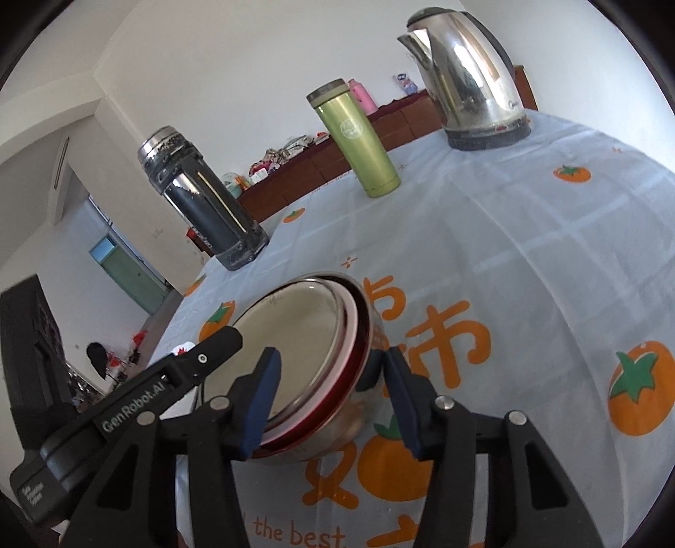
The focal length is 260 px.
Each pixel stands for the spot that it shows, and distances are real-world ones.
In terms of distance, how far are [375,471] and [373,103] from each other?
2401 millimetres

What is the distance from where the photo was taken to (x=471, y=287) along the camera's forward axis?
0.168m

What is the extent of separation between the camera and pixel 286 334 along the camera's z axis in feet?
0.500

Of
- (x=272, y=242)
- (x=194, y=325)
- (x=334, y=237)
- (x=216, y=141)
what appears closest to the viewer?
(x=334, y=237)

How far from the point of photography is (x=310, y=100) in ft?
0.972

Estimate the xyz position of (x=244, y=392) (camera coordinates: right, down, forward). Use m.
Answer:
(-0.031, 0.037, 0.083)

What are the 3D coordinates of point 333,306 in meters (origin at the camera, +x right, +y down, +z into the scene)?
(0.002, 0.010, 0.137)

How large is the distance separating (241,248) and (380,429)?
0.421m

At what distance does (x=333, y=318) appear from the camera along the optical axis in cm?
13.1

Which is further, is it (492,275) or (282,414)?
(492,275)

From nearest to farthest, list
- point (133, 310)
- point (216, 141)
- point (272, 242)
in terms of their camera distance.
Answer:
point (272, 242) < point (216, 141) < point (133, 310)

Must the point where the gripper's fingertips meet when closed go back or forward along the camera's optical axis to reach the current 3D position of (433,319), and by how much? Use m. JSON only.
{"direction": "forward", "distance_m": 0.041}

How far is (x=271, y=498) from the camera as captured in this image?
13.2 centimetres

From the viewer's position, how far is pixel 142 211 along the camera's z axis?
110.11 inches

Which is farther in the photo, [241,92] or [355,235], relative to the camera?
[241,92]

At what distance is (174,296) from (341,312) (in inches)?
228.32

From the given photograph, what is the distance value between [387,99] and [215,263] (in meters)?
2.139

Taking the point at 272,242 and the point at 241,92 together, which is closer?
the point at 272,242

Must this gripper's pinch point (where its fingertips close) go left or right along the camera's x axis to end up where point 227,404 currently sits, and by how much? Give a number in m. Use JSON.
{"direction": "left", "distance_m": 0.035}

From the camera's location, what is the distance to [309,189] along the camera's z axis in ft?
6.984

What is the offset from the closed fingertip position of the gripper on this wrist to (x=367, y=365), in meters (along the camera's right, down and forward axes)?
(0.015, -0.003, -0.022)

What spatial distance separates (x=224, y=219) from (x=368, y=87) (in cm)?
217.6

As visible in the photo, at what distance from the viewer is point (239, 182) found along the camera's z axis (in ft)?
8.005

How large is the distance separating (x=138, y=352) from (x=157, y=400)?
542.0 cm

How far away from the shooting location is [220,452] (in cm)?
5.5

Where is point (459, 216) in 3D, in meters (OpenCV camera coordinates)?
(0.130, -0.072, 0.229)

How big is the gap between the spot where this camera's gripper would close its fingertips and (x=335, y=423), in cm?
3.5
